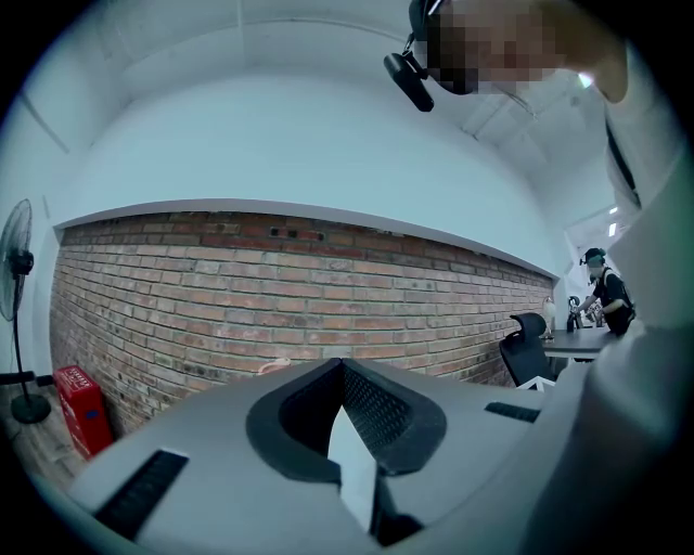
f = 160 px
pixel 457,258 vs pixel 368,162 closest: pixel 368,162
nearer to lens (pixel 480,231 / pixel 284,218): pixel 284,218
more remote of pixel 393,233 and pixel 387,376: pixel 393,233
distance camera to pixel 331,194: 23 inches
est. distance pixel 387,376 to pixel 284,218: 29 inches
